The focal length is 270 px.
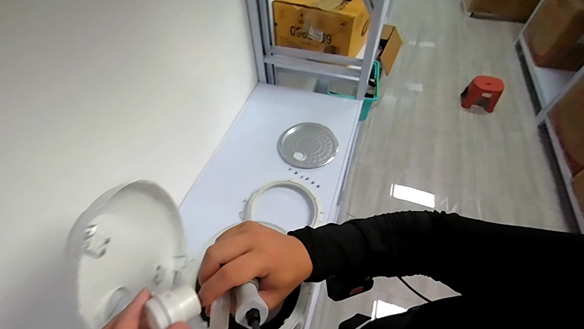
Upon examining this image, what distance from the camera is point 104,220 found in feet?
1.110

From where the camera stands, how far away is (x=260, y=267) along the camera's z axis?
26.1 cm

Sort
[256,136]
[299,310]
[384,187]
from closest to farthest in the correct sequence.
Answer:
[299,310]
[256,136]
[384,187]

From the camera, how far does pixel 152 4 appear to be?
28.91 inches

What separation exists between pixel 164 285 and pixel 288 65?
967 mm

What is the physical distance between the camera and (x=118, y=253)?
0.360 metres

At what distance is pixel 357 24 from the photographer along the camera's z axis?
1113 mm

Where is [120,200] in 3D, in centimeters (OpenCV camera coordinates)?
(-22.9, 4.8, 36.2)

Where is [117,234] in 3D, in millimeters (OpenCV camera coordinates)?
(-230, 92, 357)

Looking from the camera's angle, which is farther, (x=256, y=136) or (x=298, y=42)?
(x=298, y=42)

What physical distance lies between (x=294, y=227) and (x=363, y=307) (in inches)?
42.53

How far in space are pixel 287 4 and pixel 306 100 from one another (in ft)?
1.231

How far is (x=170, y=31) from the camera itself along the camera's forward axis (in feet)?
2.561

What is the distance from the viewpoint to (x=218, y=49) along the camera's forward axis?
86.6cm

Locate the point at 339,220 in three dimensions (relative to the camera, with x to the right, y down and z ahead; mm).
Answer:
(308, 366, 1766)

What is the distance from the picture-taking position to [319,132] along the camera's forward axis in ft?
2.950

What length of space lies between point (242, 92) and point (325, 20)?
429 millimetres

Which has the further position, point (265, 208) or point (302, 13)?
point (302, 13)

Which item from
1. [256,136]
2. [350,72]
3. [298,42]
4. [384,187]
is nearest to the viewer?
[256,136]

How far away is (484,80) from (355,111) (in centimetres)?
195.9

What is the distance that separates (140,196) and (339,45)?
3.226 feet

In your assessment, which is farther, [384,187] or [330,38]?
[384,187]

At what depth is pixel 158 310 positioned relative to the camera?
22.6 cm
